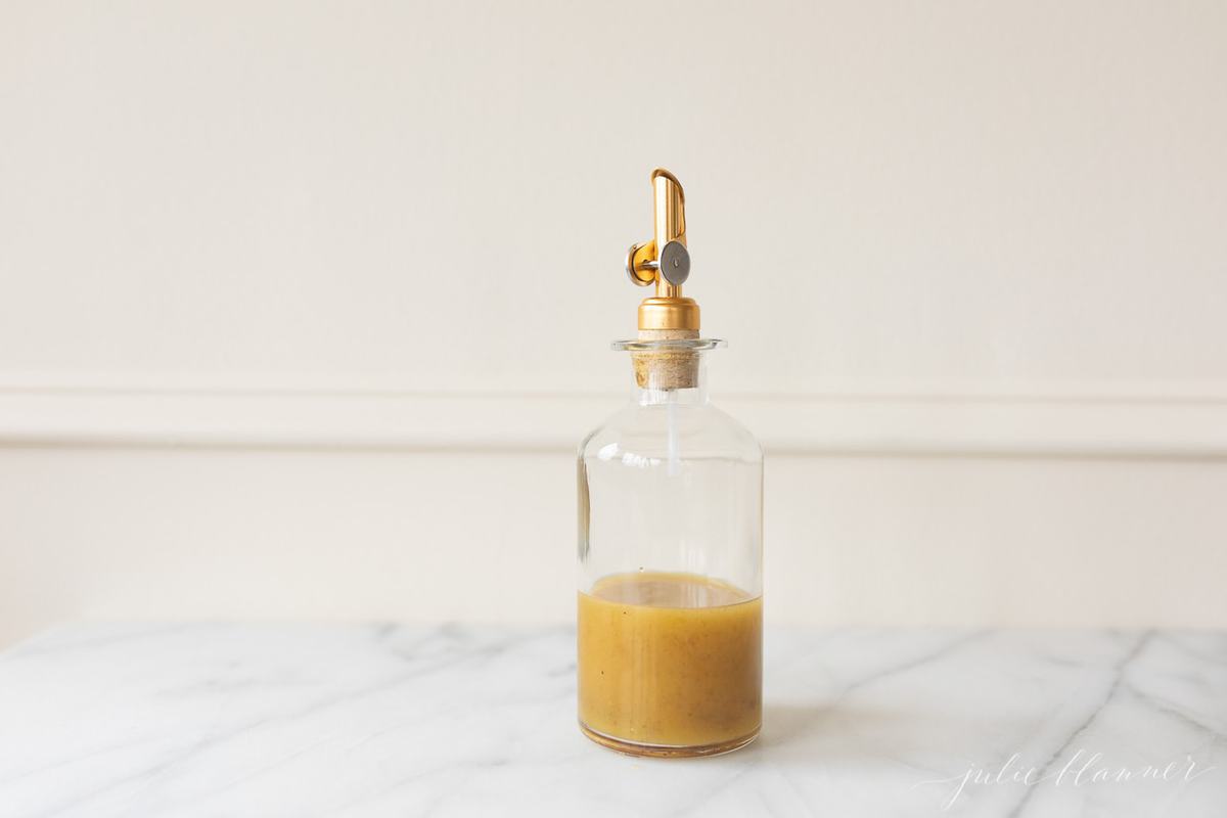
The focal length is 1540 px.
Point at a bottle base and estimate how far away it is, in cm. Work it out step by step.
Position in the image: (667, 747)
Edge pixels: (581, 731), (757, 737)
Apparent size = sqrt((757 - 581)^2 + (737 - 731)^2) = 176 px
True size: about 6.6 cm
Distance = focal length * true size / apparent size = 1540 * 6.6 / 176 = 57.8 cm
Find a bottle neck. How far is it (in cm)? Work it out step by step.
Position in the image: (669, 388)
Edge pixels: (633, 393), (706, 379)
Apparent size = sqrt((706 - 633)^2 + (393 - 379)^2) = 74 px
True size: about 2.8 cm
Distance = focal length * true size / apparent size = 1540 * 2.8 / 74 = 58.3 cm
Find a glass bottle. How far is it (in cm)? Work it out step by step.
Position in the image: (671, 559)
Edge pixels: (671, 177), (671, 751)
Apparent size = 751 - 177 = 574 px
True size: about 22.3 cm
Distance = focal length * true size / apparent size = 1540 * 22.3 / 574 = 59.8 cm
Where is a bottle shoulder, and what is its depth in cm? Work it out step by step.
Position in the image: (673, 432)
Edge pixels: (591, 432), (756, 439)
Apparent size = sqrt((756 - 591)^2 + (439 - 432)^2) = 165 px
True size: about 6.5 cm
Distance = focal length * true size / apparent size = 1540 * 6.5 / 165 = 60.7 cm
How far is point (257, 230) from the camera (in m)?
0.758
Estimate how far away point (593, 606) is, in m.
0.590
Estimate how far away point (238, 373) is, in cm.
76.3
